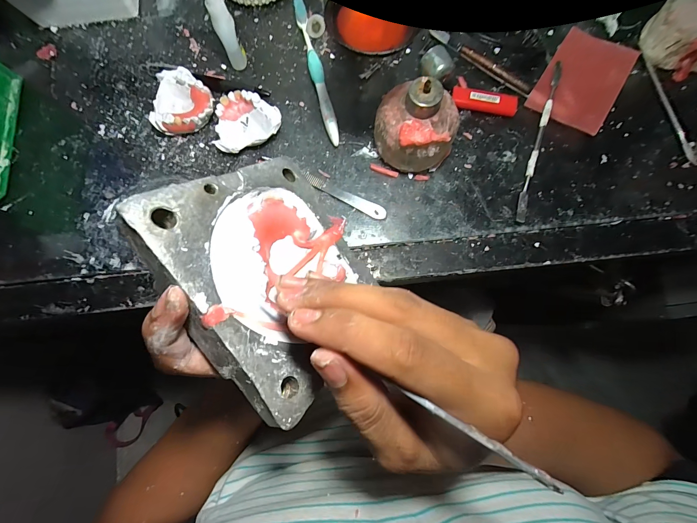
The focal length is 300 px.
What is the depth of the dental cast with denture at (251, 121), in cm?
30.3
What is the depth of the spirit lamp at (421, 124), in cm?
27.6
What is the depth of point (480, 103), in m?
0.31
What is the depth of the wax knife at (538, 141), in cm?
30.1
